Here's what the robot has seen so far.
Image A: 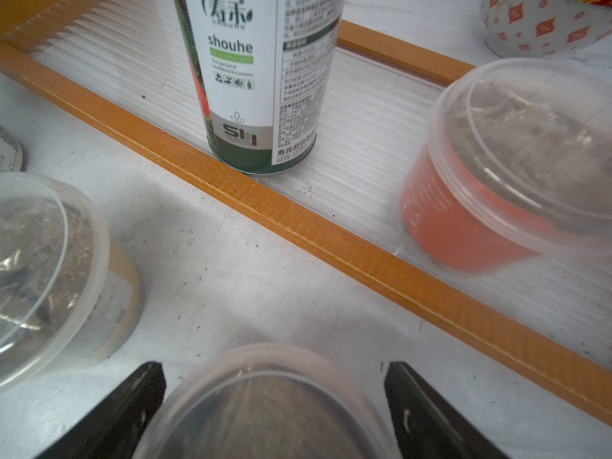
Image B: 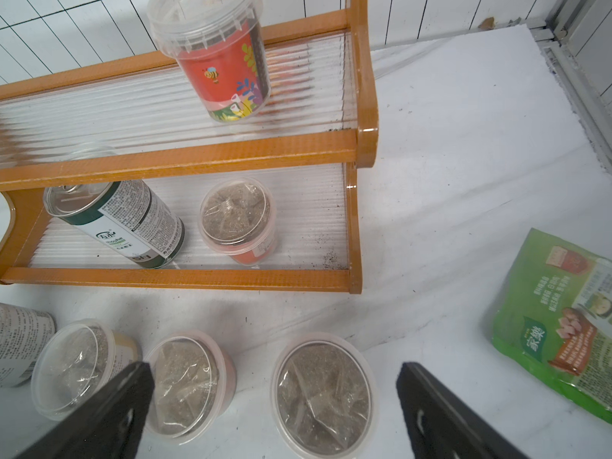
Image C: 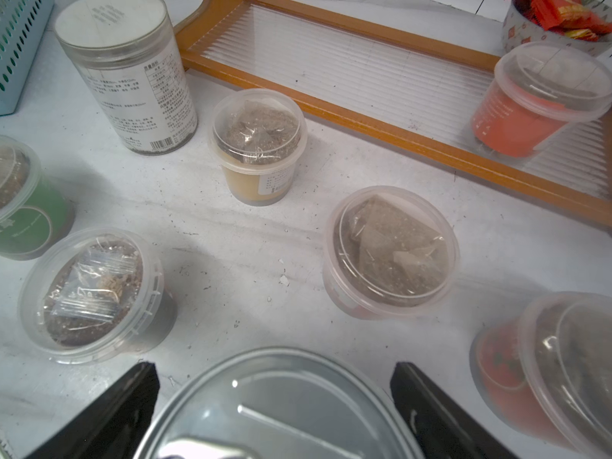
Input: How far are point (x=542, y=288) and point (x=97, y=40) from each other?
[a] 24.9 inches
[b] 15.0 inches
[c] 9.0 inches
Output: b
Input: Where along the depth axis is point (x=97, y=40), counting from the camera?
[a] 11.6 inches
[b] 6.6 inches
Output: b
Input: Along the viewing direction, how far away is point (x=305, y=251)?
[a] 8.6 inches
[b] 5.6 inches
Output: a
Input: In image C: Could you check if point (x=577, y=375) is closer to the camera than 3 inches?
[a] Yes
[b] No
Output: b
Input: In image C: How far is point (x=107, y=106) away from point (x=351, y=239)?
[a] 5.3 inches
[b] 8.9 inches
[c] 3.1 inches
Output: b
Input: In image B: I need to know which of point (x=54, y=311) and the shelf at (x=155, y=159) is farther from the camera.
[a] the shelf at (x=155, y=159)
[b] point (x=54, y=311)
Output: b
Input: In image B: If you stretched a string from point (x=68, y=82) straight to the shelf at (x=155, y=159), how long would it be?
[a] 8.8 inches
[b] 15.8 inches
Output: a
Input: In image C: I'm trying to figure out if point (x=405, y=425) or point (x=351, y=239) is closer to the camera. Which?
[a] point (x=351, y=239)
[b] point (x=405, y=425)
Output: b
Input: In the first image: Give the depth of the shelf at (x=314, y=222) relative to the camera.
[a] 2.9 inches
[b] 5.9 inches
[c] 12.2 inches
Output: b
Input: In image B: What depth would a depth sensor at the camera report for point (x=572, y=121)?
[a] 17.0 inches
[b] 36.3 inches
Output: a
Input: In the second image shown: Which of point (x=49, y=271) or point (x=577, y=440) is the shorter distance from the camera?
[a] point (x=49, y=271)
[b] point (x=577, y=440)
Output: b
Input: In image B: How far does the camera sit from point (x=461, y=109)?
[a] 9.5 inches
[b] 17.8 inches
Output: b
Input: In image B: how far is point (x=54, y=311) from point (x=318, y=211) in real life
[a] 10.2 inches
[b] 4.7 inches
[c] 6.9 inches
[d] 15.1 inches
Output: d
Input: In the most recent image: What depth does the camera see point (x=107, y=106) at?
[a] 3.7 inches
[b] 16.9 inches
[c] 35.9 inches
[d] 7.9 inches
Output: d
